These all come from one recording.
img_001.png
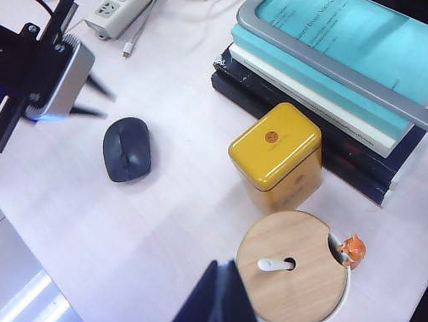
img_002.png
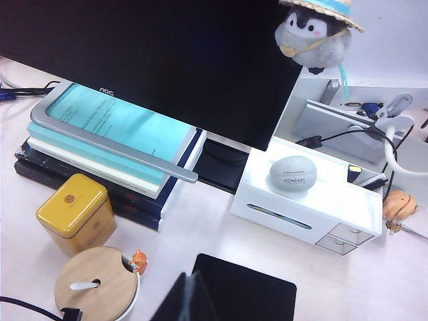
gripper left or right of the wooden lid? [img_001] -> left
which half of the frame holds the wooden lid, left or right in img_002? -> left
